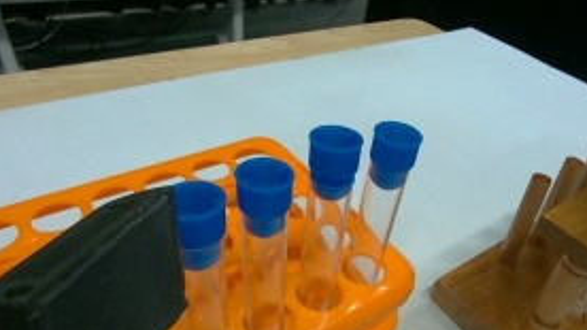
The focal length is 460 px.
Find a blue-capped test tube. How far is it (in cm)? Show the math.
Position in the image: (264, 175)
Edge pixels: (241, 249), (286, 249)
Size in pixels = 286 - 241 = 45 px
True size: about 1.3 cm
Depth = focal length * true size / size in pixels = 460 * 1.3 / 45 = 13.3 cm
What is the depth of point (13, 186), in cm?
26.3
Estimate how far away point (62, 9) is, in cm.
181.3
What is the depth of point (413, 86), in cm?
45.1
